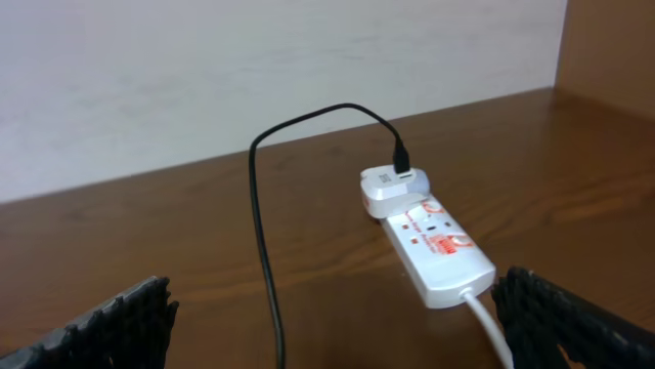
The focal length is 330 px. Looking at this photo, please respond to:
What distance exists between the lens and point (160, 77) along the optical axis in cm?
52.9

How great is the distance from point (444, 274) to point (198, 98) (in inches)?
18.65

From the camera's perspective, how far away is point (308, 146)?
58.3 cm

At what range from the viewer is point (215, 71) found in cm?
54.1

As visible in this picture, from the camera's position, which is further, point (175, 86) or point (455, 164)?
point (175, 86)

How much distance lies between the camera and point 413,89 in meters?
0.62

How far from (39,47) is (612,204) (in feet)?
2.51

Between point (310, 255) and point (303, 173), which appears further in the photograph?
point (303, 173)

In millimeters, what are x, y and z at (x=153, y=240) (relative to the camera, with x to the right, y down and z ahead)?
(-217, 73, 418)

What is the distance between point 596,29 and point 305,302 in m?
0.64

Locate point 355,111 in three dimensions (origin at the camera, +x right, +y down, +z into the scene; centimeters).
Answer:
(5.8, -13.3, 61.9)

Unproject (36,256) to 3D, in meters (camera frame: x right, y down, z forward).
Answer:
(-0.375, 0.096, 0.429)

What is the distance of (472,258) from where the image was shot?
11.11 inches

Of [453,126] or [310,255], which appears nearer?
[310,255]

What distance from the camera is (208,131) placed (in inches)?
23.11

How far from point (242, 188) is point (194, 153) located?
166 millimetres

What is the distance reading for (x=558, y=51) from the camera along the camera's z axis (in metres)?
0.63

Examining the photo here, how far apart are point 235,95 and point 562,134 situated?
51.3 cm

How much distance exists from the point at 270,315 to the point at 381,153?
30.7 cm

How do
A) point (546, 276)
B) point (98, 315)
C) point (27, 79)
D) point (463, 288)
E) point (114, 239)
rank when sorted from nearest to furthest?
point (98, 315) → point (463, 288) → point (546, 276) → point (114, 239) → point (27, 79)

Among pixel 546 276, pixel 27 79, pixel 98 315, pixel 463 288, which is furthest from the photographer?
pixel 27 79

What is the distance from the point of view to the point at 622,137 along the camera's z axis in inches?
17.83

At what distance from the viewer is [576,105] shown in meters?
0.56
